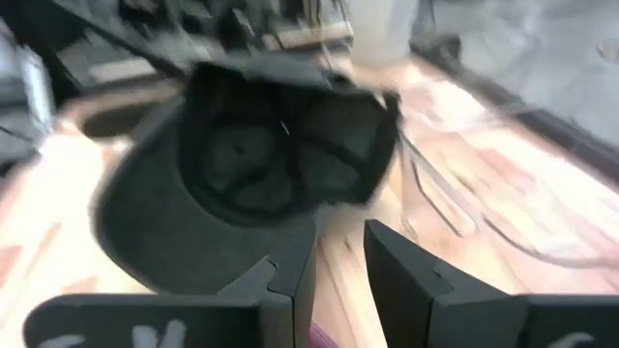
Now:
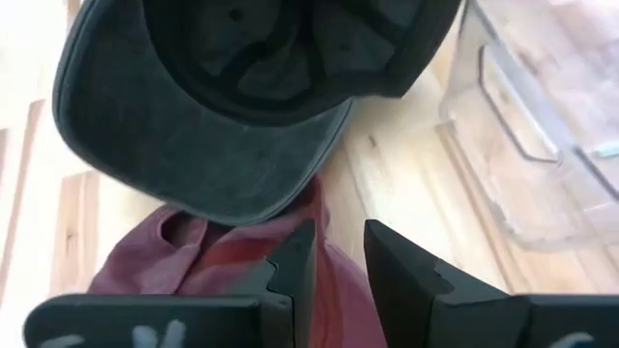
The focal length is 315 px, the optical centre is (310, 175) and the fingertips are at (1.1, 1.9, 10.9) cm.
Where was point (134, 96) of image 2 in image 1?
[156, 200]
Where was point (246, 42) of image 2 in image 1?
[245, 169]
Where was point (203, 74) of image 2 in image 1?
[211, 190]
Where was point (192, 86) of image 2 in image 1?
[201, 197]
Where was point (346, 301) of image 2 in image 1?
out of view
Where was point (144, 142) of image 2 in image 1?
[155, 238]
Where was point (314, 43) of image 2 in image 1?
[298, 171]
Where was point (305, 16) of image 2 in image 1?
[290, 153]
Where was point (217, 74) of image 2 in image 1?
[221, 191]
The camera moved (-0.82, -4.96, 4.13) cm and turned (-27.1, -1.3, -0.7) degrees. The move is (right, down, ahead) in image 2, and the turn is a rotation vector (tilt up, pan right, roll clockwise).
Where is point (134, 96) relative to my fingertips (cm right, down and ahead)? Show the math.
In image 1: (156, 200)
Lens distortion: small
Without the rotation = (156, 200) rotated by (27.1, 1.3, 0.7) degrees = (154, 43)
Parallax in y = 43 − 96 = -53 px
Pixels from centre = 43 − 175 = -132 px
Depth = (focal length × move down − pixels from centre × move ahead) ÷ parallax = (315 × (-4.96) − (-132) × 4.13) ÷ (-53) = (-1562.4 − (-545.16)) ÷ (-53) = -1017.24 ÷ (-53) = 19.2 cm
Right of the camera = (x − centre x) × depth ÷ focal length = (134 − 310) × 19.2 ÷ 315 = -10.7 cm
Down from the camera = (y − centre y) × depth ÷ focal length = (96 − 175) × 19.2 ÷ 315 = -4.8 cm
From the fingertips = (right, down, depth) − fingertips = (-10.7, -4.8, 19.2) − (1.1, 1.9, 10.9) = (-11.8, -6.7, 8.3) cm
If I closed now, would that point be between the fingertips? no
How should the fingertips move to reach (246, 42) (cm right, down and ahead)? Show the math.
In image 1: (245, 169)
Lens distortion: small
Without the rotation = (245, 169) rotated by (27.1, 1.3, 0.7) degrees = (245, 6)
Parallax in y = 6 − 42 = -36 px
Pixels from centre = 6 − 175 = -169 px
Depth = (focal length × move down − pixels from centre × move ahead) ÷ parallax = (315 × (-4.96) − (-169) × 4.13) ÷ (-36) = (-1562.4 − (-697.97)) ÷ (-36) = -864.43 ÷ (-36) = 24.0 cm
Right of the camera = (x − centre x) × depth ÷ focal length = (246 − 310) × 24.0 ÷ 315 = -4.9 cm
Down from the camera = (y − centre y) × depth ÷ focal length = (42 − 175) × 24.0 ÷ 315 = -10.1 cm
From the fingertips = (right, down, depth) − fingertips = (-4.9, -10.1, 24.0) − (1.1, 1.9, 10.9) = (-6.0, -12.0, 13.1) cm
If I closed now, would that point be between the fingertips? no
